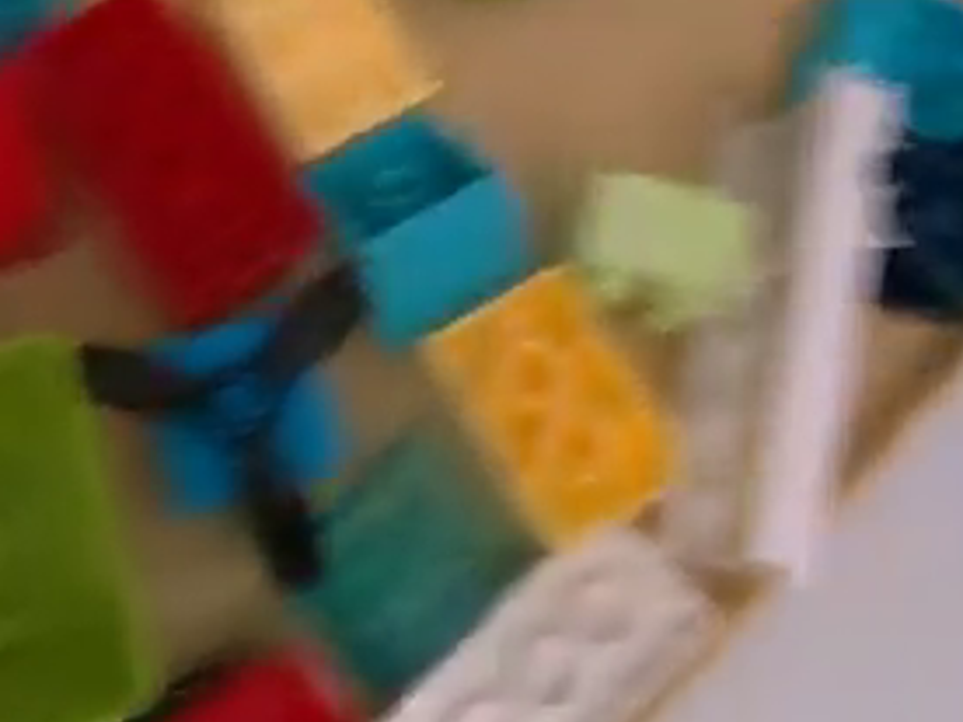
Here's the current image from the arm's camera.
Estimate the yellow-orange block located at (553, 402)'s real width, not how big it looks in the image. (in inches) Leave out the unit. 1.4
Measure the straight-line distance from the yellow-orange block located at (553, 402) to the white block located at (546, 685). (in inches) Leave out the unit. 2.1
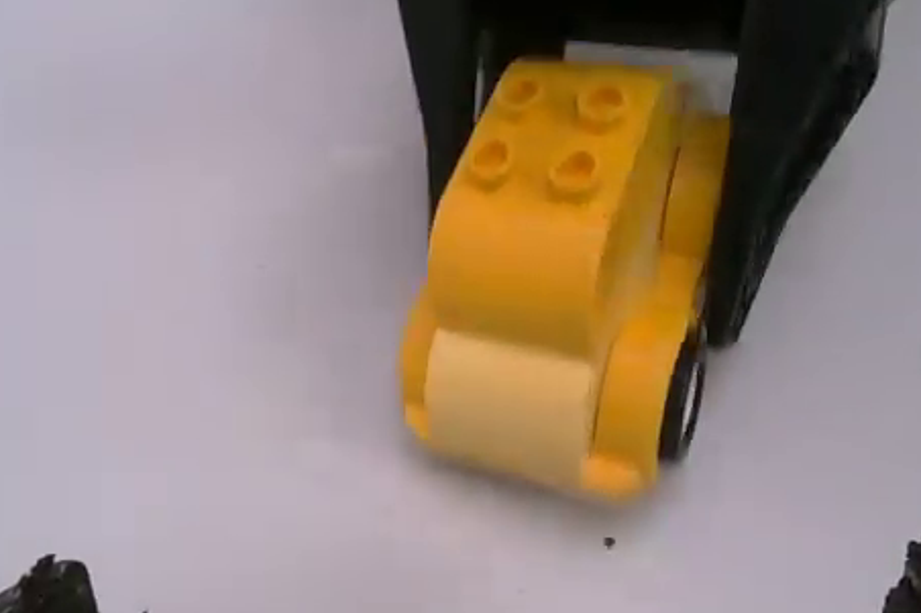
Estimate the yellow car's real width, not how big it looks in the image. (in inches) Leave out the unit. 2.2
